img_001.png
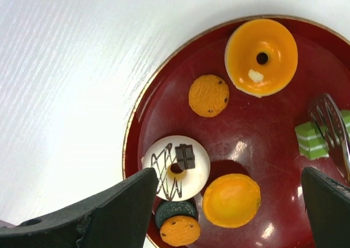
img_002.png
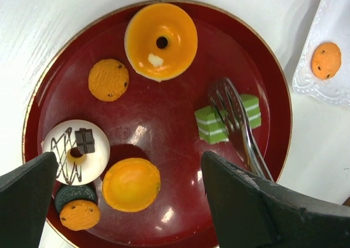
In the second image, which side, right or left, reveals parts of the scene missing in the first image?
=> right
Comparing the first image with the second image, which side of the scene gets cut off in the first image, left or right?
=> right
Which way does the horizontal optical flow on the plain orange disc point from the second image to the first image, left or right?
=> right
